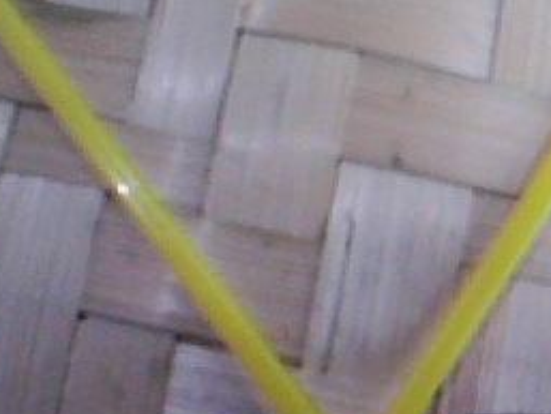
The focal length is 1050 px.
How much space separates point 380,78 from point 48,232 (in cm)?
4.8

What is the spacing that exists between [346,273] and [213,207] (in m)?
0.019

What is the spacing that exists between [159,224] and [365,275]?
0.090 ft

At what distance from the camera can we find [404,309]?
132mm

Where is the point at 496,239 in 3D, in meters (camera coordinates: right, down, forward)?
(0.028, 0.004, 0.134)

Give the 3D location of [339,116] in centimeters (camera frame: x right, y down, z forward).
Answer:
(0.8, -1.2, 13.8)

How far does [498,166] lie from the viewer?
0.136 meters

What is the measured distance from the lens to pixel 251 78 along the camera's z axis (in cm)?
14.0

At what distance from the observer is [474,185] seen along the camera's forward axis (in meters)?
0.135

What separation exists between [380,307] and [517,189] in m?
0.024

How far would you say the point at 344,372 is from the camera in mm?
131

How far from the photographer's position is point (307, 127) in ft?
0.453

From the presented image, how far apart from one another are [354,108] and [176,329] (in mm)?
37

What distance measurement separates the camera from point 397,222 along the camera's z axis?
135mm

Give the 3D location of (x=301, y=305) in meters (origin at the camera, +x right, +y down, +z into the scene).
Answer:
(0.003, 0.012, 0.133)

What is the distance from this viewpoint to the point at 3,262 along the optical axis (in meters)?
0.141

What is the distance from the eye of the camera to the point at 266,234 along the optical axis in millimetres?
136

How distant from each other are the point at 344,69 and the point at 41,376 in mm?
56
